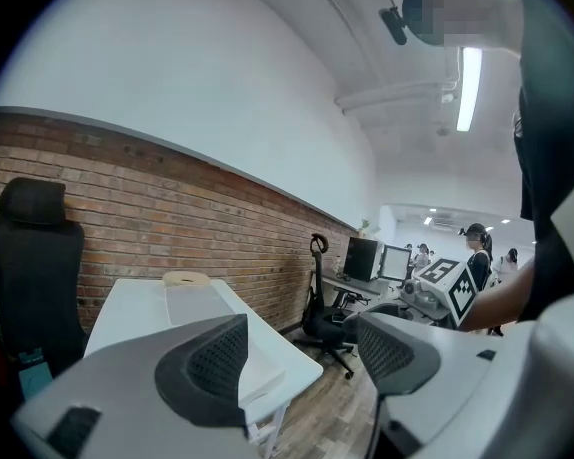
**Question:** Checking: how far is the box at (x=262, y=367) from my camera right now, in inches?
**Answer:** About 11.8 inches.

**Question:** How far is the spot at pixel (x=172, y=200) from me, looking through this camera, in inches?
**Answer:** Looks like 28.9 inches.

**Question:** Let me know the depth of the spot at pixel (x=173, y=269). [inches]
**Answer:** That's 29.7 inches.

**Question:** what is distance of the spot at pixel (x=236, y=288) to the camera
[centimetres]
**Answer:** The depth is 105.9 centimetres.

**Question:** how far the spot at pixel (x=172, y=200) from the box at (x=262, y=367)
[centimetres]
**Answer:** roughly 87.4 centimetres

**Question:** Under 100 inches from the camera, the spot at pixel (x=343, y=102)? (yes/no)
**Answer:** yes

